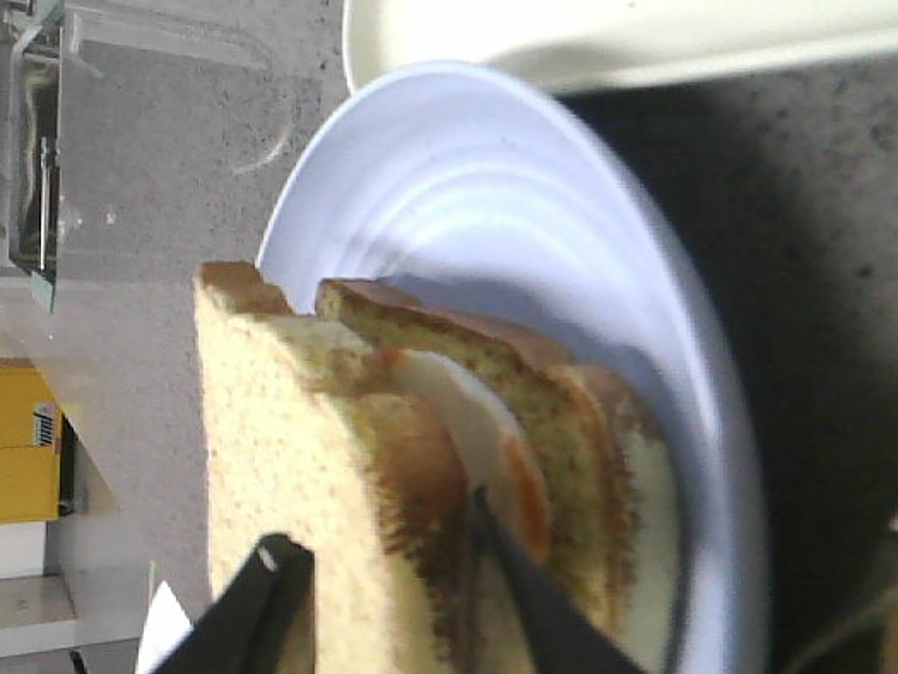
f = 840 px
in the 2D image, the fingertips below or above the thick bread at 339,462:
below
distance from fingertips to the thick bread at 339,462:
0.038 m
